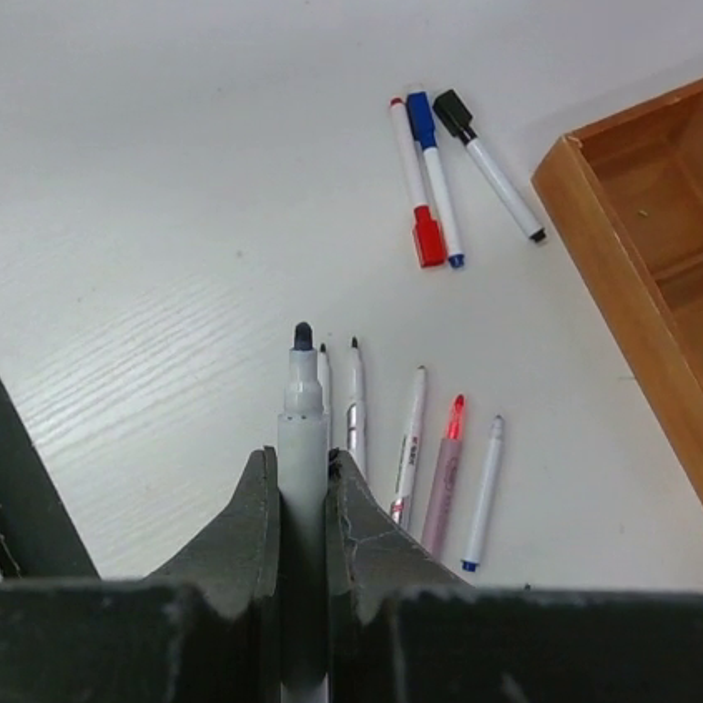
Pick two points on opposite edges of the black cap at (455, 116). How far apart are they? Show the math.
Physical size ≈ 3.1 cm
Endpoints: (440, 95), (471, 138)
Size in pixels = sqrt((471 - 440)^2 + (138 - 95)^2) = 53 px
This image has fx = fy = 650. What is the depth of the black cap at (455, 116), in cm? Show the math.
Distance = focal length * physical size / size in pixels = 650 * 3.1 / 53 = 38.0 cm
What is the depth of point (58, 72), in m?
0.391
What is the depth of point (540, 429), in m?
0.355
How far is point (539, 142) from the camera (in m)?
0.386
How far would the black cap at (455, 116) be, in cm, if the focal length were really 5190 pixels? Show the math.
Distance = focal length * physical size / size in pixels = 5190 * 3.1 / 53 = 303.6 cm
